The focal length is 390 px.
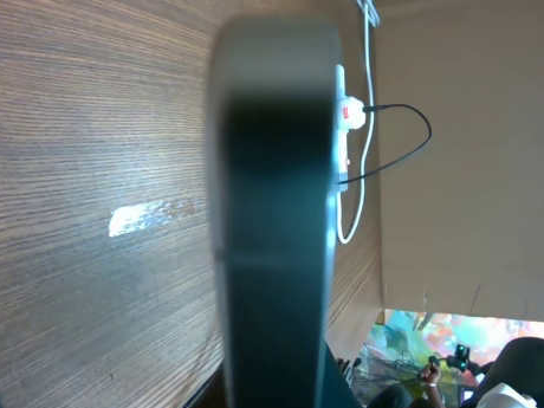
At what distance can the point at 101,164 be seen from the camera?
25.0cm

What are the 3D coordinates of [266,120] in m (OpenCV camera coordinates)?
(-0.001, -0.009, 0.043)

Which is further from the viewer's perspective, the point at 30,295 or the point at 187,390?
the point at 30,295

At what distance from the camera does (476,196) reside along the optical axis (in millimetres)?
886

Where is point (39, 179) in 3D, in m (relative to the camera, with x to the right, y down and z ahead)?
(-0.129, -0.014, 0.214)

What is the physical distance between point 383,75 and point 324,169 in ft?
3.21

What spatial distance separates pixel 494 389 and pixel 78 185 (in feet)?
0.89

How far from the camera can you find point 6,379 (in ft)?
0.65

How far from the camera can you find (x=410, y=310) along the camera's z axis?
1.01 m

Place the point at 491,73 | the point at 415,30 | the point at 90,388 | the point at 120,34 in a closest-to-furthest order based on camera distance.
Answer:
the point at 90,388, the point at 120,34, the point at 491,73, the point at 415,30

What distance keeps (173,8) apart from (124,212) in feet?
0.56

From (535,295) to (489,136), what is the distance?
1.268 feet

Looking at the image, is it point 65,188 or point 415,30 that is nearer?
point 65,188

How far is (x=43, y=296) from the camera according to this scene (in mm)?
215

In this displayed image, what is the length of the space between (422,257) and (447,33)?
1.754ft

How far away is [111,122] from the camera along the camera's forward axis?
25.8 cm

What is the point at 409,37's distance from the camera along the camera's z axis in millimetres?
888

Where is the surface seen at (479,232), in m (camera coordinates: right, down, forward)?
(0.495, 0.068, 0.898)

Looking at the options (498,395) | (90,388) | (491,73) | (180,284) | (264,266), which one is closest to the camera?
(264,266)

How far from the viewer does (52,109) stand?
22.1 centimetres

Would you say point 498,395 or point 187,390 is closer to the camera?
point 187,390

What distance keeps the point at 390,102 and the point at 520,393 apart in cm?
82.1

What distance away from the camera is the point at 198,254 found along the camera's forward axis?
1.101 ft
